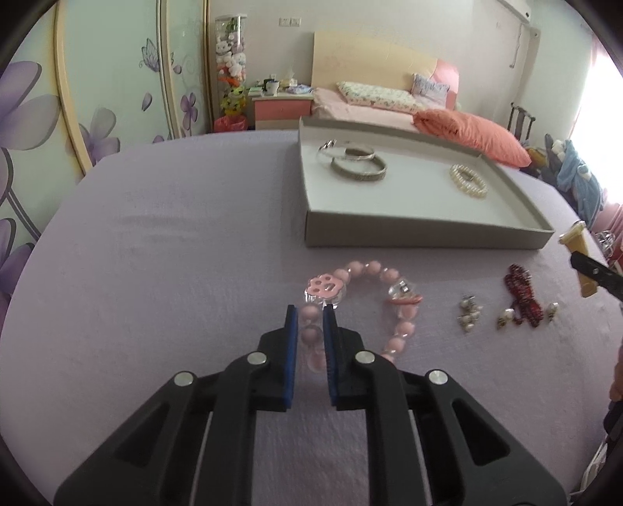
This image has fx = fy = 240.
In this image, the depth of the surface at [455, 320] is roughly 5.8 inches.
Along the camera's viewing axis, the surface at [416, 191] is 9.8 inches out.
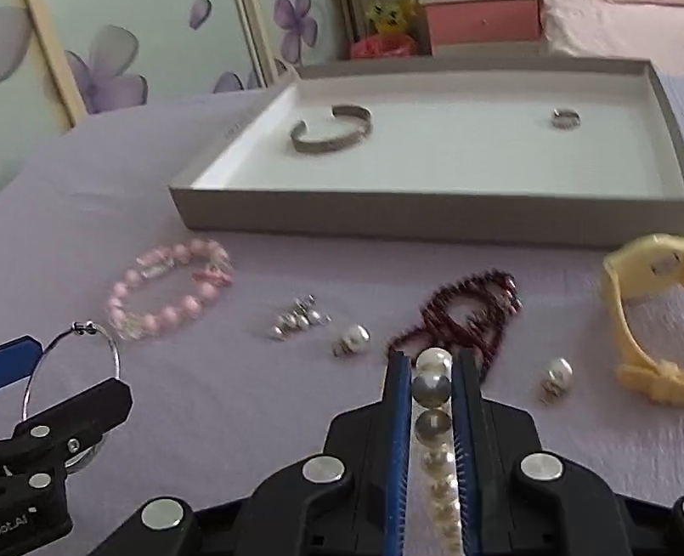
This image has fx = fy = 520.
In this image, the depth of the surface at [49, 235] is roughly 16.6 inches.
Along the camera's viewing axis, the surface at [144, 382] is 10.5 inches out.
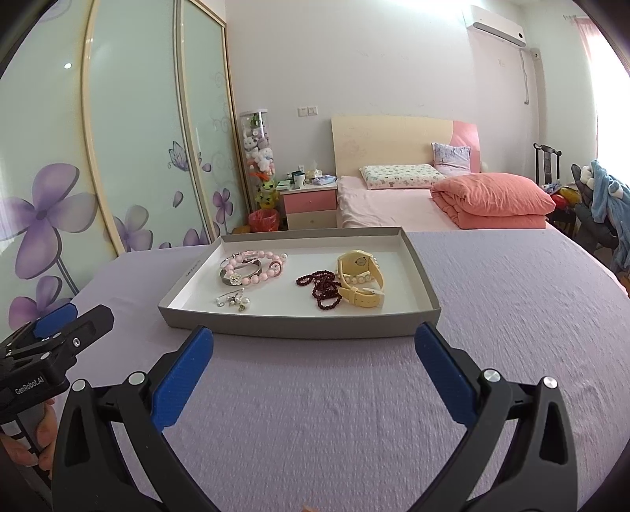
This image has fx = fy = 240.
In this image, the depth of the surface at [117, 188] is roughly 29.4 inches.
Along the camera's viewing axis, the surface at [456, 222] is 45.5 inches out.
